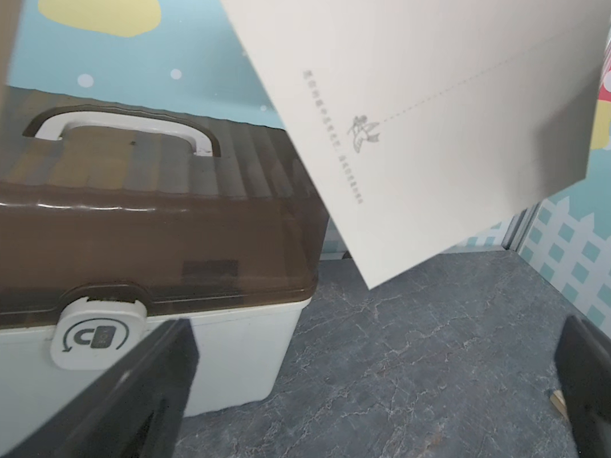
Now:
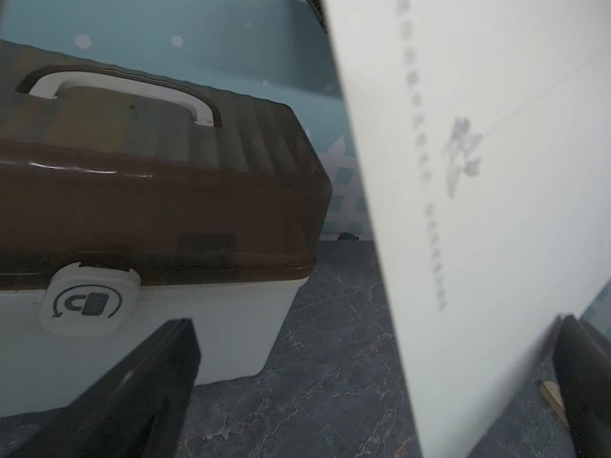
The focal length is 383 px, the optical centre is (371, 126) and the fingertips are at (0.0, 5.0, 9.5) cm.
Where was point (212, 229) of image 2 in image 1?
[214, 257]
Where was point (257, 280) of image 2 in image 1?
[260, 304]
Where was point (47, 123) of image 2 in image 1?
[53, 164]
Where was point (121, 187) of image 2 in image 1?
[125, 221]
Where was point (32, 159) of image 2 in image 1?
[40, 200]
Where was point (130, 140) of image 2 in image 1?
[132, 175]
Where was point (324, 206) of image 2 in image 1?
[323, 226]
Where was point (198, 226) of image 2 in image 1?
[200, 254]
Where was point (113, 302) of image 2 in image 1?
[120, 333]
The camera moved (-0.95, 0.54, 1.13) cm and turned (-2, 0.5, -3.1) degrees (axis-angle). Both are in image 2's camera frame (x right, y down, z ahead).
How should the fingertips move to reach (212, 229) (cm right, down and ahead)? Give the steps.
In image 1: (214, 257)
Lens distortion: small
Corrected for the turn = (214, 257) rotated by (2, -0.5, 3.1) degrees = (205, 234)
Shift in x = 205 - 212 = -7 px, too small to triangulate
Estimated depth ≈ 27.1 cm
Right of the camera ≈ -11.3 cm
Down from the camera ≈ 6.9 cm
Offset = (right, down, depth) - fingertips = (-11.3, 6.9, 27.1) - (0.0, 5.0, 9.5) = (-11.3, 1.9, 17.6) cm
Between the fingers? no
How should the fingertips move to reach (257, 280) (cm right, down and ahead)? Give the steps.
In image 1: (260, 304)
Lens distortion: small
Corrected for the turn = (260, 304) rotated by (2, -0.5, 3.1) degrees = (249, 282)
Shift in x = 249 - 257 = -8 px, too small to triangulate
Estimated depth ≈ 30.4 cm
Right of the camera ≈ -9.1 cm
Down from the camera ≈ 11.6 cm
Offset = (right, down, depth) - fingertips = (-9.1, 11.6, 30.4) - (0.0, 5.0, 9.5) = (-9.1, 6.6, 20.9) cm
Between the fingers? no
